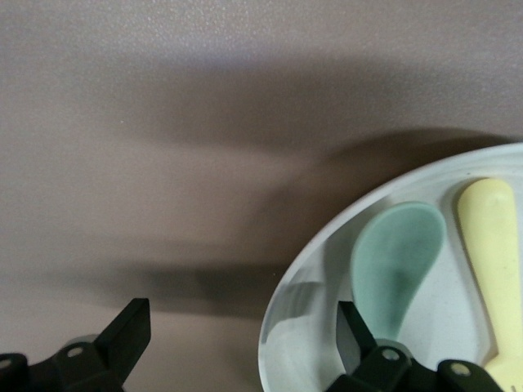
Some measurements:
### L/R offset to the spoon seen at (396, 248) from the tips? Round it. Reply in plain English.
Roughly 7 centimetres to the right for the spoon seen at (396, 248).

### How far do I shift left or right to line up with the plate seen at (445, 324)? Round it. Tell me briefly.
Should be 11 centimetres to the right.

### In the wrist camera image, does the gripper need to move up or down to point straight at the spoon seen at (396, 248)? Answer in a sentence.
The answer is up.

